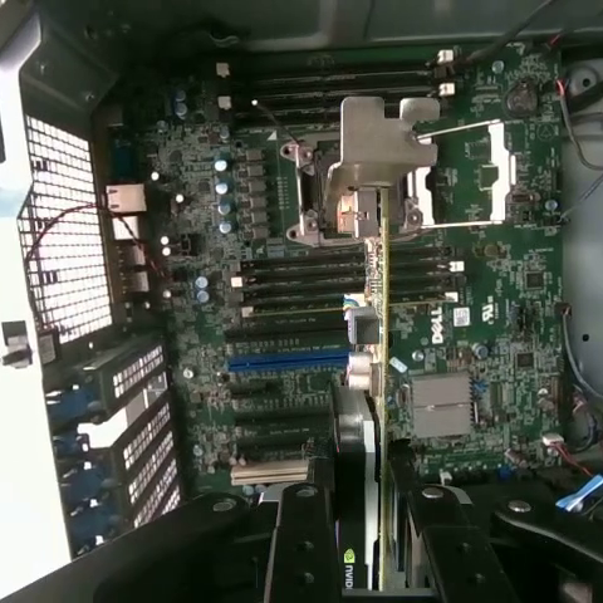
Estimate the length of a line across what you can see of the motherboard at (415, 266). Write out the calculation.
True span ≈ 28.0 cm
Edges: (163, 279), (561, 259)
Span in the image = sqrt((561 - 163)^2 + (279 - 259)^2) = 399 px
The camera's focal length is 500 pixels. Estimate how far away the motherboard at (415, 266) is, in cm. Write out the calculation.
Distance from the camera = focal length * true span / span in the image = 500 * 28.0 / 399 = 35.1 cm
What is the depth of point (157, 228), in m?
0.337
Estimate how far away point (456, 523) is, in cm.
9.3
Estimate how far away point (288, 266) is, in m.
0.344
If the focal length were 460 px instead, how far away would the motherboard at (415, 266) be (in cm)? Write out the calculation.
Distance from the camera = focal length * true span / span in the image = 460 * 28.0 / 399 = 32.3 cm
